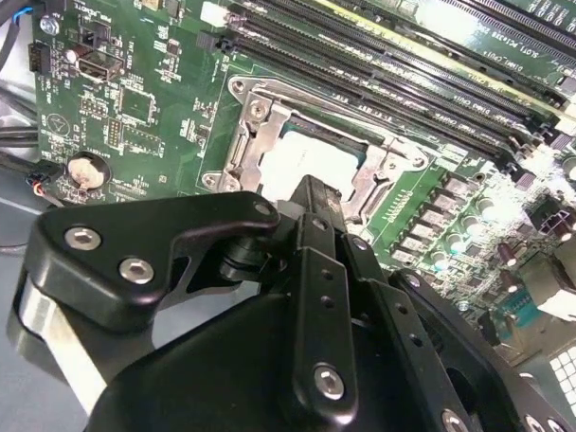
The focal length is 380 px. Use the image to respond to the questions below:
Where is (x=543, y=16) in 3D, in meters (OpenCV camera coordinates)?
(0.099, -0.078, 0.144)

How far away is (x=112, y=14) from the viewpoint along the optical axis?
16.3 cm

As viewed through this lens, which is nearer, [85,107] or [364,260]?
[364,260]

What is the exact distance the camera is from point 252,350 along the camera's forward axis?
0.073m

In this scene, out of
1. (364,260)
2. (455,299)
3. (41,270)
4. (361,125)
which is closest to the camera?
(41,270)

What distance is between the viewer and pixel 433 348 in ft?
0.279

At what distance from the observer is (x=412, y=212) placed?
205 millimetres

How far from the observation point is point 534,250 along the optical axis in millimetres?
210

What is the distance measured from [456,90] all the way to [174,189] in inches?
6.04

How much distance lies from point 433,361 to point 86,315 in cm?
7.1

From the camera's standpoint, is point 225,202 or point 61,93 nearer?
point 225,202

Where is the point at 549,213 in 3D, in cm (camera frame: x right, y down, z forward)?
(13.1, -0.1, 18.6)

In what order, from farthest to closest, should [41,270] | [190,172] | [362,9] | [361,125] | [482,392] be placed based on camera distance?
[190,172], [361,125], [362,9], [482,392], [41,270]

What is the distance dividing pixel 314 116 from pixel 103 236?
122 millimetres

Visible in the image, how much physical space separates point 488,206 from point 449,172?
2.7 centimetres

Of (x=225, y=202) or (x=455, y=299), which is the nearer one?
(x=225, y=202)

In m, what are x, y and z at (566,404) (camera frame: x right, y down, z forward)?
(0.144, 0.098, 0.192)

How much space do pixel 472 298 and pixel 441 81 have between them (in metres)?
0.146

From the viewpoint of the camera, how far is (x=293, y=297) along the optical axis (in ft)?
0.287

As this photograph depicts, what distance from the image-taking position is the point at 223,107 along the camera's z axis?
0.599 feet

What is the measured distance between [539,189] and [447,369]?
133 mm

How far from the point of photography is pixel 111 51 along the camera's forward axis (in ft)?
0.566

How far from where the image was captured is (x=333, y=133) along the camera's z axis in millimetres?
178
